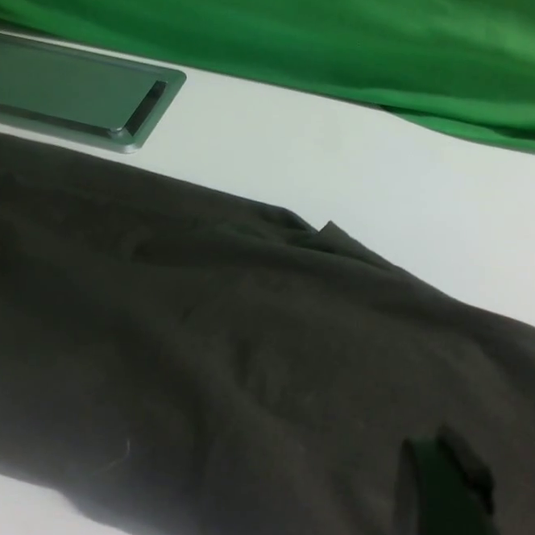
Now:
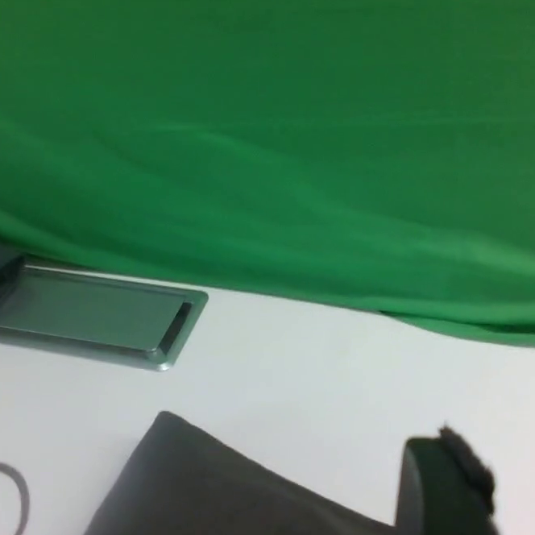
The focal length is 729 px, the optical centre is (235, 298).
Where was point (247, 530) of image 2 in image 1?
[213, 323]
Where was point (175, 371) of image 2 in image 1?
[142, 154]
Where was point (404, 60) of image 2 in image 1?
out of view
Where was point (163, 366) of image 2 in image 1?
[128, 148]
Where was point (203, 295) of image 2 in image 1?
[180, 75]
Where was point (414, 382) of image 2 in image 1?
[413, 183]
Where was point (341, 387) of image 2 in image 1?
[330, 184]
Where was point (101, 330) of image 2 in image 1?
[59, 103]
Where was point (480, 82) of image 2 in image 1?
out of view
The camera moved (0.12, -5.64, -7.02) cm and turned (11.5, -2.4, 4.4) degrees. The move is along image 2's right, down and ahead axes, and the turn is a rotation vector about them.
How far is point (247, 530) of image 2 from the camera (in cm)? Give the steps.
Match in image 1: (213, 323)
Lens distortion: small
Corrected for the turn = (213, 323) rotated by (-11.5, 2.4, -4.4) degrees = (251, 473)
Disparity in y = 473 - 530 = -57 px
Pixels from centre = 473 - 298 = 175 px
Depth = (focal length * move down - pixels from centre * move ahead) / disparity = (729 * (-5.64) - 175 * (-7.02)) / (-57) = (-4111.56 - (-1228.5)) / (-57) = -2883.06 / (-57) = 50.6 cm
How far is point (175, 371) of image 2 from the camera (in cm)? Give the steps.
Match in image 1: (142, 154)
Lens distortion: small
Corrected for the turn = (142, 154) rotated by (-11.5, 2.4, -4.4) degrees = (169, 309)
Disparity in y = 309 - 371 = -62 px
Pixels from centre = 309 - 298 = 11 px
Depth = (focal length * move down - pixels from centre * move ahead) / disparity = (729 * (-5.64) - 11 * (-7.02)) / (-62) = (-4111.56 - (-77.22)) / (-62) = -4034.34 / (-62) = 65.1 cm
